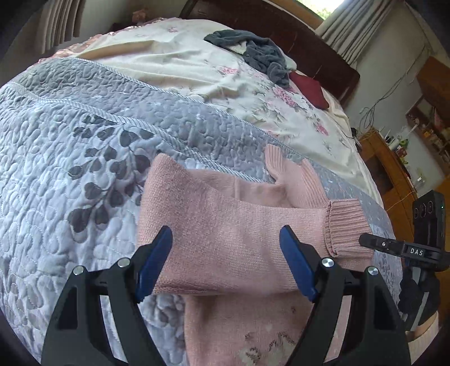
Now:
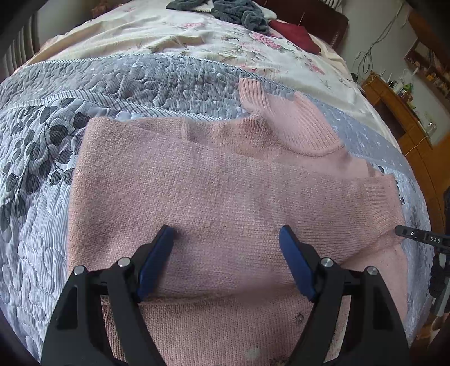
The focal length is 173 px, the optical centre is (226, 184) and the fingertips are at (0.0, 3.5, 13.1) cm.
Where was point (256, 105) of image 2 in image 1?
[276, 169]
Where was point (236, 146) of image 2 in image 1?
[263, 201]
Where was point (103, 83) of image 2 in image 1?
[176, 127]
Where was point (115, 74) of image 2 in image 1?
[185, 121]
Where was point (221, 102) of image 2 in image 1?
[253, 163]
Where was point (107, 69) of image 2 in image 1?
[176, 113]
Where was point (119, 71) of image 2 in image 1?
[188, 120]
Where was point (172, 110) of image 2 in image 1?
[223, 166]
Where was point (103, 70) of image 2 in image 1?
[173, 113]
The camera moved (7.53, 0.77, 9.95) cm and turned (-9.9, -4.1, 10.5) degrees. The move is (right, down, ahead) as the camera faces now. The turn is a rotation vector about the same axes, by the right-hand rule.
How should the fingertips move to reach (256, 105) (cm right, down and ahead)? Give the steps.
In image 1: (276, 169)
Lens distortion: small
Without the rotation = (276, 169) rotated by (9.9, 4.1, -10.5) degrees = (285, 127)
Shift in x = 285 - 256 = 29 px
Pixels from centre = 285 - 226 = 59 px
Depth = (focal length · move right - pixels from centre · move ahead) / shift = (173 · 7.53 - 59 · 9.95) / 29 = (1302.69 - 587.05) / 29 = 715.64 / 29 = 24.7 cm
Right of the camera ≈ 4.8 cm
Down from the camera ≈ -12.5 cm
From the fingertips = (right, down, depth) - fingertips = (4.8, -12.5, 24.7) - (0.0, 3.5, 13.1) = (4.8, -16.0, 11.6) cm
Between the fingers? no
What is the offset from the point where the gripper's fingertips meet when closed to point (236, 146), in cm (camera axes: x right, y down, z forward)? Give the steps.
In image 1: (263, 201)
Lens distortion: small
Without the rotation = (263, 201) rotated by (9.9, 4.1, -10.5) degrees = (276, 163)
Shift in x = 276 - 236 = 40 px
Pixels from centre = 276 - 226 = 50 px
Depth = (focal length · move right - pixels from centre · move ahead) / shift = (173 · 7.53 - 50 · 9.95) / 40 = (1302.69 - 497.5) / 40 = 805.19 / 40 = 20.1 cm
Right of the camera ≈ 1.3 cm
Down from the camera ≈ -4.5 cm
From the fingertips = (right, down, depth) - fingertips = (1.3, -4.5, 20.1) - (0.0, 3.5, 13.1) = (1.3, -8.0, 7.0) cm
Between the fingers? no
